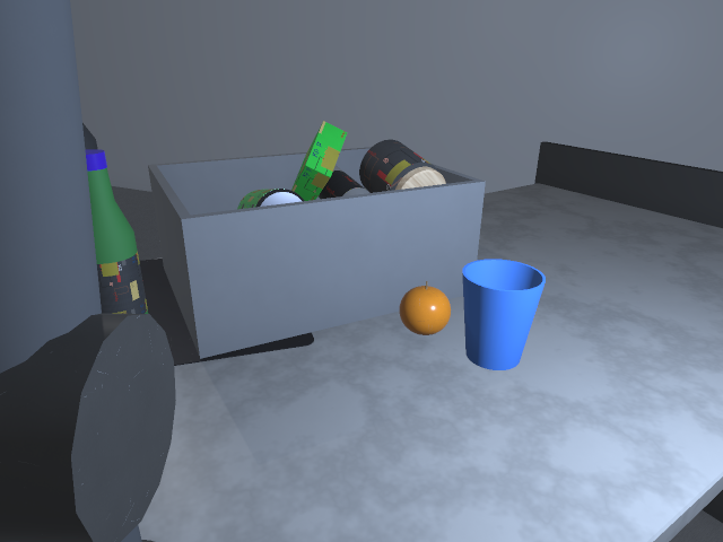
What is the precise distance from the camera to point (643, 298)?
758mm

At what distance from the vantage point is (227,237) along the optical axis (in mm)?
559

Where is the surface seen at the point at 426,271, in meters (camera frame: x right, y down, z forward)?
(0.090, 0.001, 0.708)

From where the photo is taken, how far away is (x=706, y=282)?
81.3 centimetres

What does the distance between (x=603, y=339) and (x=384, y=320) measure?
0.920 feet

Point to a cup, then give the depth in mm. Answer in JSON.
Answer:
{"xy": [499, 311], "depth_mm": 543}

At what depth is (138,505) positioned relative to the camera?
0.754 ft

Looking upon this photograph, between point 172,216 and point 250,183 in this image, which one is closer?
point 172,216

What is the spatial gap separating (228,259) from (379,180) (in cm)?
24.8

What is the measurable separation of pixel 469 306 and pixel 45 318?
44.5 cm

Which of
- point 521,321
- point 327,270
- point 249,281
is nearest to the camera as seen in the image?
point 521,321

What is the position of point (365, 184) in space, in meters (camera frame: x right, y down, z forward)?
(0.006, -0.127, 0.752)

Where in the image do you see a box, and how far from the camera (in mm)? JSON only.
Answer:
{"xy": [319, 162], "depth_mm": 718}

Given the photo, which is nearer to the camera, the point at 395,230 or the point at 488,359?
the point at 488,359

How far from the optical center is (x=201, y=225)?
54.1 centimetres

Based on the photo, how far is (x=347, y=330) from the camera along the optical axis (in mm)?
664

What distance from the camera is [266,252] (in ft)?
1.924

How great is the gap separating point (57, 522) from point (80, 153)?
14.1 centimetres

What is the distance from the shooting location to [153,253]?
107.78 inches
